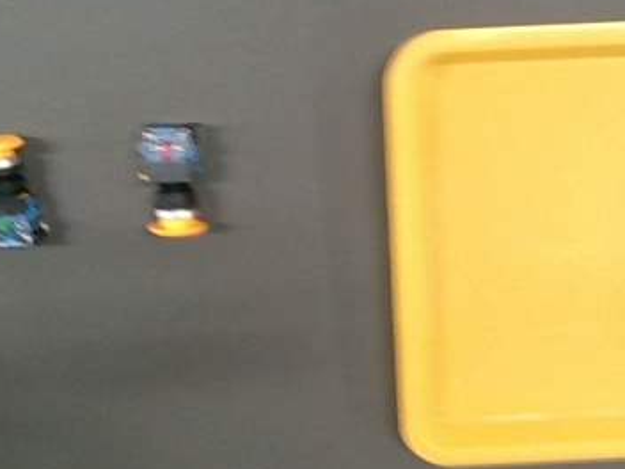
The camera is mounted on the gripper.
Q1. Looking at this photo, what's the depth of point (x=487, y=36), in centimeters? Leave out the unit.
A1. 44.2

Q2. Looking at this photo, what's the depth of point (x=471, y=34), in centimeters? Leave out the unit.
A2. 44.3

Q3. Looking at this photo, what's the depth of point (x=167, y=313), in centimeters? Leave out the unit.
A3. 55.6

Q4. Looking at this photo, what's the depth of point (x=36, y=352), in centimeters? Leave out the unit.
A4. 57.7

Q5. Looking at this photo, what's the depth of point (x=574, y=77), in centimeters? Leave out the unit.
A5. 47.0

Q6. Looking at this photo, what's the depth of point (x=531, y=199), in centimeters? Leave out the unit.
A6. 49.7

